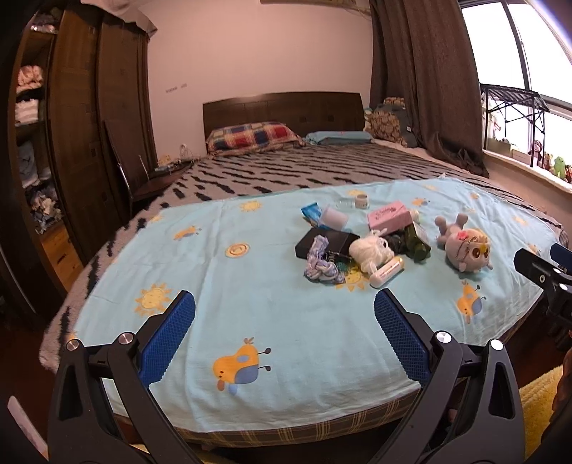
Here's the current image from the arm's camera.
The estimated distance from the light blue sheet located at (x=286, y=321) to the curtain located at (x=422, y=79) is 174.9 centimeters.
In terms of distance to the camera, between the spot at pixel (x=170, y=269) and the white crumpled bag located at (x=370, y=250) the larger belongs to the spot at pixel (x=170, y=269).
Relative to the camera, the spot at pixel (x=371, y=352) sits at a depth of 18.7 centimeters.
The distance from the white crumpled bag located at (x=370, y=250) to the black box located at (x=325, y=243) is 6.8 centimeters.
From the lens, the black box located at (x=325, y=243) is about 32.5 centimeters away.
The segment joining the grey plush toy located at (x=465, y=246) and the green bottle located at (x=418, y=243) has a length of 7.8 centimeters.
